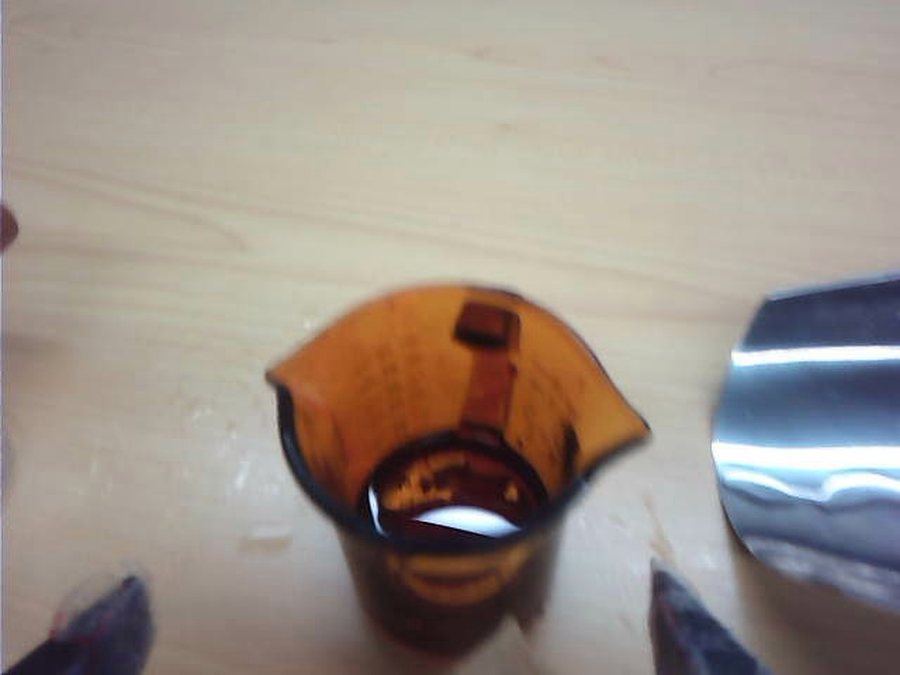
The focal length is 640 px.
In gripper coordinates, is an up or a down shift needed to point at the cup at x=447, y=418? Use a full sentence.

In the gripper's frame, the vertical direction toward the cup at x=447, y=418 is down.

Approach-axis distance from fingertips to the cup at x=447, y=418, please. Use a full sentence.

For the fingertips to be even with the cup, the arm must advance 6.7 centimeters.

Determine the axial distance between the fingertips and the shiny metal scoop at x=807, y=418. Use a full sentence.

Moving straight along its axis, the tool tip reaches the level of the shiny metal scoop at x=807, y=418 after 7.5 centimeters.

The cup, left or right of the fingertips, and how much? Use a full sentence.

The lateral offset of the cup from the gripper fingertips is 0.5 centimeters right.

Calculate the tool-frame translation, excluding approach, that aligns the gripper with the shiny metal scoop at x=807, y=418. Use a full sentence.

To line the gripper up with the shiny metal scoop at x=807, y=418 in its own frame, it should move 10.1 centimeters right and 2.7 centimeters down.

